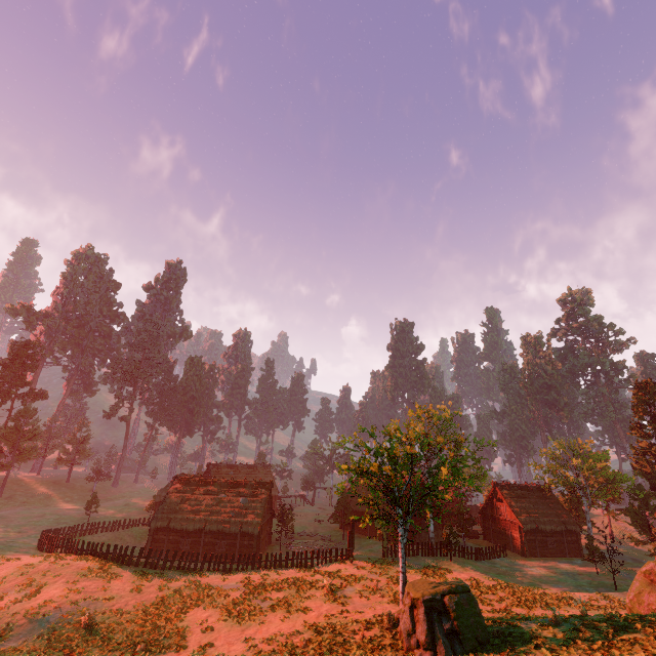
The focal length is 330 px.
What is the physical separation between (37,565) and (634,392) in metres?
73.8

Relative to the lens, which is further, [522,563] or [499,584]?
[522,563]

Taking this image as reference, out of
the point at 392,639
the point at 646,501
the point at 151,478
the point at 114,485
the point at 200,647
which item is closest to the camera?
the point at 392,639

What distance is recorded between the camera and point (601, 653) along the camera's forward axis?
11.4 m

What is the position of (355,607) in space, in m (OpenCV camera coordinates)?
(1.72, 17.74, 20.83)

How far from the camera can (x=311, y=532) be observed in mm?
49344

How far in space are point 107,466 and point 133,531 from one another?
38.4 metres

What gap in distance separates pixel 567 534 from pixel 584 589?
14.5 metres

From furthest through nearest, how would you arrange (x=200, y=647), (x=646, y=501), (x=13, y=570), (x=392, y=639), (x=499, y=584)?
1. (x=646, y=501)
2. (x=499, y=584)
3. (x=13, y=570)
4. (x=200, y=647)
5. (x=392, y=639)

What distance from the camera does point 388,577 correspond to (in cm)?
2742

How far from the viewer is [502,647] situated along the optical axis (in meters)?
13.3

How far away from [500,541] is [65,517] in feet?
198

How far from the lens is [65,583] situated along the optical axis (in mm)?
21500

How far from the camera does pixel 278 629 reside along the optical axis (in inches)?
726

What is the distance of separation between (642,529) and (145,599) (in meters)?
55.0

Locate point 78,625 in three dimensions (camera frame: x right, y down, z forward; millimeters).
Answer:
(-13851, 16525, 18203)

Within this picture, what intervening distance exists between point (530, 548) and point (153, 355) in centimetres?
7894

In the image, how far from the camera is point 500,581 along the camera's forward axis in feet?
94.3

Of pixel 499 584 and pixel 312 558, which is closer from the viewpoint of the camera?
pixel 499 584

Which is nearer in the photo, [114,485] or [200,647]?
[200,647]

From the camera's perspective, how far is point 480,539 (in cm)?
4747

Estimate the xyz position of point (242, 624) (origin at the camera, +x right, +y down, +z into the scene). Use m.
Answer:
(-4.99, 17.30, 19.12)

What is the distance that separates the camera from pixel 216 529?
36.5 metres
